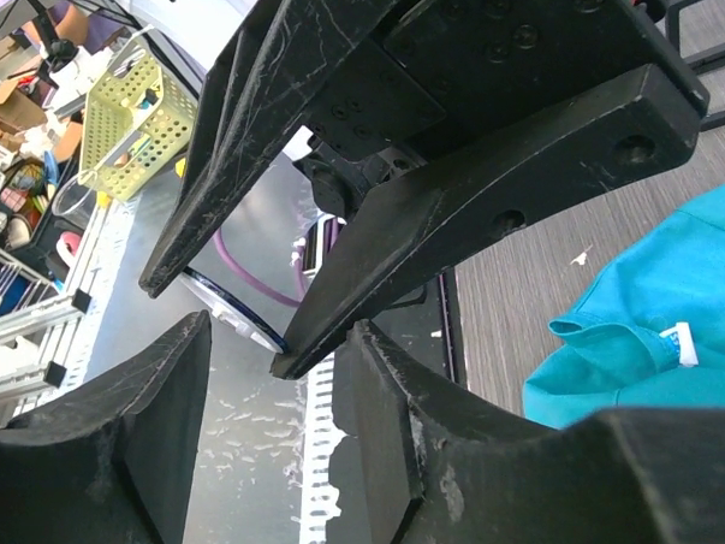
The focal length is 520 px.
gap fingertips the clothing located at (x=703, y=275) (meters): 0.357
